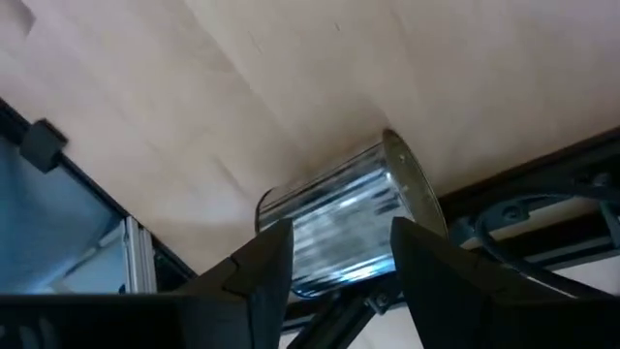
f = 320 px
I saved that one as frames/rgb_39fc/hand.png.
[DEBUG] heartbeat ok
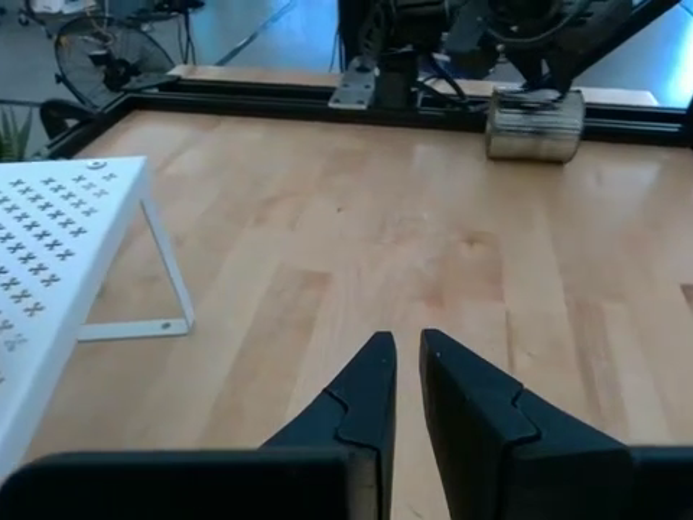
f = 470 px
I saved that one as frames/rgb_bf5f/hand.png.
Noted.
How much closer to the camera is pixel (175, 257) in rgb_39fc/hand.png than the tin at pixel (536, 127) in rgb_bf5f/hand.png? 0.184m
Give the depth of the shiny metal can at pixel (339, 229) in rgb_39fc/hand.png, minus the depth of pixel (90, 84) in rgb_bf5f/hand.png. -2.185m
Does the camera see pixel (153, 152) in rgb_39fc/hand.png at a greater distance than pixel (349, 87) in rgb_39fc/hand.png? yes
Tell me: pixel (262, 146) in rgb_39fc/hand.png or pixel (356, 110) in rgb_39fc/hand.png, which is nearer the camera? pixel (356, 110) in rgb_39fc/hand.png
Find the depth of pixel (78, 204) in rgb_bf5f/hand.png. around 0.235m
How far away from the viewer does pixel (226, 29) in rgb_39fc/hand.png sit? around 0.179m
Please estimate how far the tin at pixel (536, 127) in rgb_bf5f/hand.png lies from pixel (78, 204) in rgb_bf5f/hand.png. around 0.438m
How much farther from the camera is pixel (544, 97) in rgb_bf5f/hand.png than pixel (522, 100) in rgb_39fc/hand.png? 0.324m
